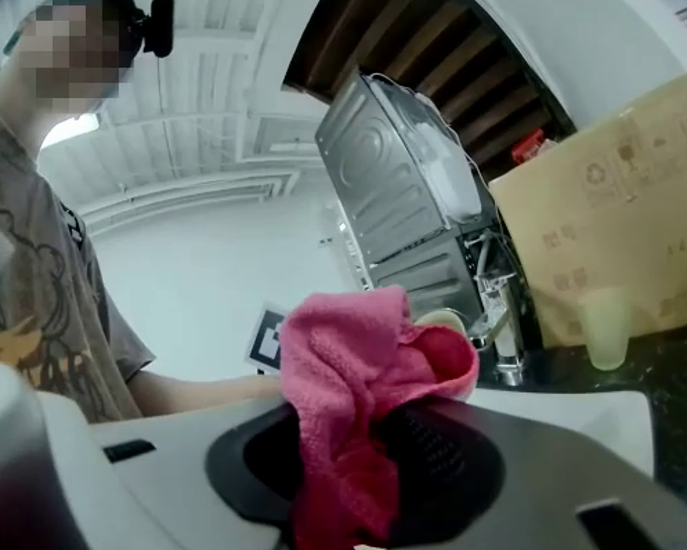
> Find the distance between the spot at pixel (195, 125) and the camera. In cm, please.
About 133.5 cm
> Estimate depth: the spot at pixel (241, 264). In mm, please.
About 2103 mm
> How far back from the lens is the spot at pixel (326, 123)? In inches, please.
About 37.6 in
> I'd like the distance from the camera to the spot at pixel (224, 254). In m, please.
About 2.049 m
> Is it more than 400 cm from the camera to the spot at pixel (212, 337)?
No
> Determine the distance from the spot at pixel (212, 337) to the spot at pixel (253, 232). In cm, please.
About 119.7 cm
